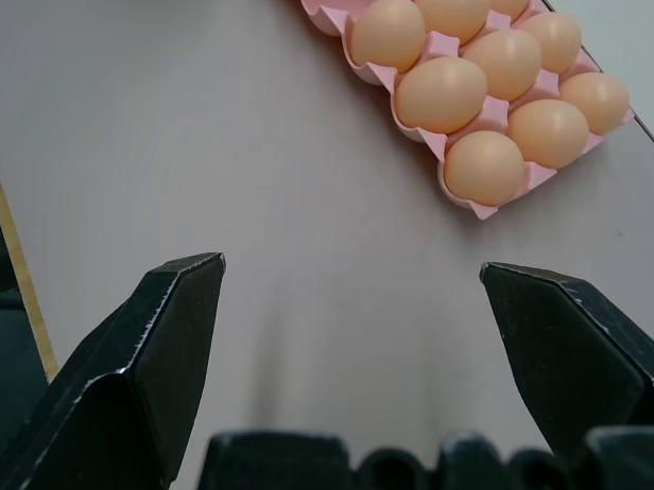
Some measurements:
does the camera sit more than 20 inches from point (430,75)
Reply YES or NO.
NO
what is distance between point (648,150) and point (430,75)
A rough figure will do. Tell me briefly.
Just about 7 inches.
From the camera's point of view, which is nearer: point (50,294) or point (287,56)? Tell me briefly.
Point (50,294).
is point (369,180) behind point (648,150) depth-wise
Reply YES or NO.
NO
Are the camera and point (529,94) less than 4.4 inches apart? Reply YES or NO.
NO
